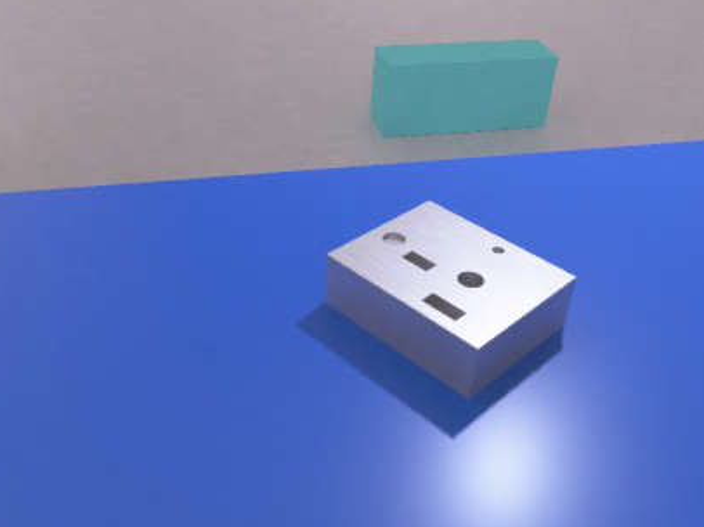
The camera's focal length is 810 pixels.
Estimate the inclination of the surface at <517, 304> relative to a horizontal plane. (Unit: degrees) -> about 0 degrees
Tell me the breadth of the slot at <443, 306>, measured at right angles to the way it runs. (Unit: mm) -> about 11 millimeters
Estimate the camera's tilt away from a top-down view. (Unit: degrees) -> about 54 degrees
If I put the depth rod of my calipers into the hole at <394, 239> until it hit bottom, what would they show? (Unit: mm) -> about 4 millimeters
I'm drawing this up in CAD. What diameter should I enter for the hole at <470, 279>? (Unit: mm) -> about 16 millimeters
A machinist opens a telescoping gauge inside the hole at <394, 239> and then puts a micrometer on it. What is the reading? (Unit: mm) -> about 15 millimeters
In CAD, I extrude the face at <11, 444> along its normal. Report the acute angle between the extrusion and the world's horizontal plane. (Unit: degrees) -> about 90 degrees
